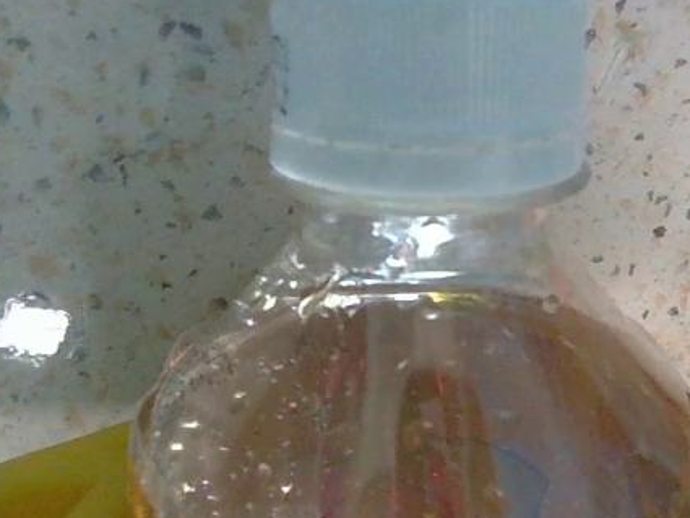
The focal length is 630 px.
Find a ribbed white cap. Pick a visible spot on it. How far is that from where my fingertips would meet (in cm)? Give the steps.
Where the fingertips would meet: pixel (428, 447), depth ≈ 9.3 cm
Ribbed white cap: pixel (426, 93), depth ≈ 9.5 cm
Ahead = object depth - fingertip depth = 9.5 - 9.3 = 0.2 cm
Right of the fingertips ≈ 0.0 cm
Down from the fingertips ≈ -5.2 cm
Total distance = sqrt(ahead^2 + right^2 + down^2) = sqrt(0.2^2 + 0.0^2 + (-5.2)^2) = 5.2 cm
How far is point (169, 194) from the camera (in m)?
0.09
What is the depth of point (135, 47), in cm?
8.4
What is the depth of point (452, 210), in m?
0.10
